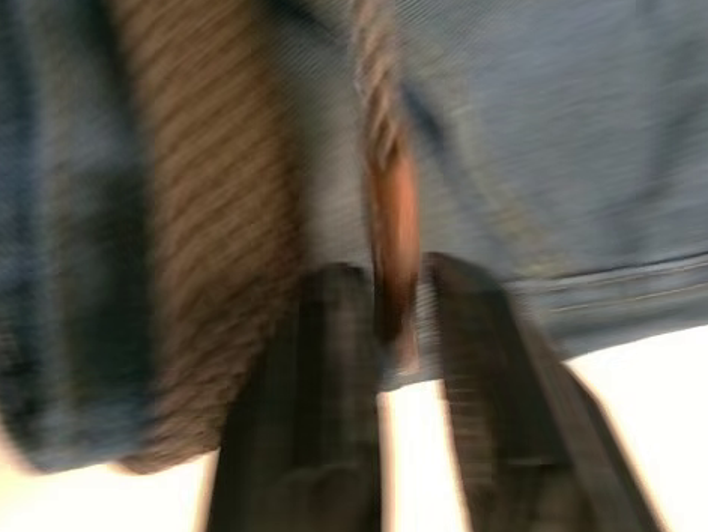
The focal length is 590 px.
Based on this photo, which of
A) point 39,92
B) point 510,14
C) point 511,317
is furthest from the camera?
point 510,14

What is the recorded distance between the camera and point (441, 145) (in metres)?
0.17

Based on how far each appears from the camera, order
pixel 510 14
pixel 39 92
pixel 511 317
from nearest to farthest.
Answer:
pixel 511 317
pixel 39 92
pixel 510 14

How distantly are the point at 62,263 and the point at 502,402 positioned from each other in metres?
0.09

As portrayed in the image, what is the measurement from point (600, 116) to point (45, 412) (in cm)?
17.3

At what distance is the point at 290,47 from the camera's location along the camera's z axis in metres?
0.13

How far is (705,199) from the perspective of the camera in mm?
197

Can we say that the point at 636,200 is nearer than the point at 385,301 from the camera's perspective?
No

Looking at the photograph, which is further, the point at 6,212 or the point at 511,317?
the point at 6,212

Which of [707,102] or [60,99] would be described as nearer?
[60,99]

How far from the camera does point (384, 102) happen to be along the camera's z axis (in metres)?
0.10

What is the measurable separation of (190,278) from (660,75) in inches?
6.64

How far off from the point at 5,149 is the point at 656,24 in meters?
0.19

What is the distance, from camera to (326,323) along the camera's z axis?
76mm

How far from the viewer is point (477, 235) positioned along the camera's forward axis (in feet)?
0.59

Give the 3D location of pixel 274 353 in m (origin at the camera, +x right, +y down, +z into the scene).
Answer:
(-0.010, 0.011, 0.072)

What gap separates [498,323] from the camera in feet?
0.25

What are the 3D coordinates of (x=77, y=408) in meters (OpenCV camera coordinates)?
(-0.053, 0.027, 0.112)

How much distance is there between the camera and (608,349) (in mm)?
227

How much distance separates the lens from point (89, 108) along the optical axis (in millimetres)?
111

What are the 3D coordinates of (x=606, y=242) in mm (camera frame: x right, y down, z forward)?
(83, -8, 192)

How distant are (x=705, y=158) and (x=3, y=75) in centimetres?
20.5
